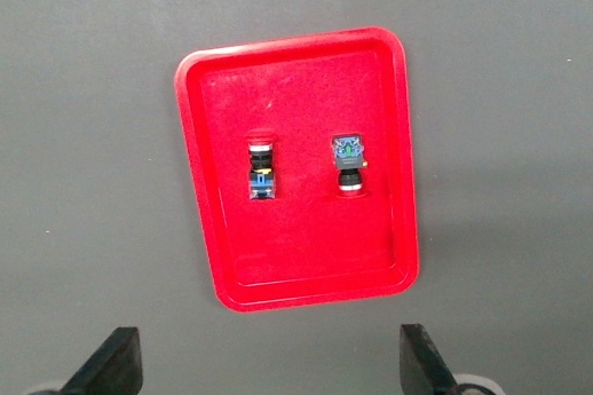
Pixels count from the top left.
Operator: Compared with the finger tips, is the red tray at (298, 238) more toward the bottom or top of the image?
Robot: top
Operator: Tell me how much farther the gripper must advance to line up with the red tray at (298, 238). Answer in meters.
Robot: 0.423 m
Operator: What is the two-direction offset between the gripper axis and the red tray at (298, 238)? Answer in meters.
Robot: 0.007 m to the right, 0.043 m down
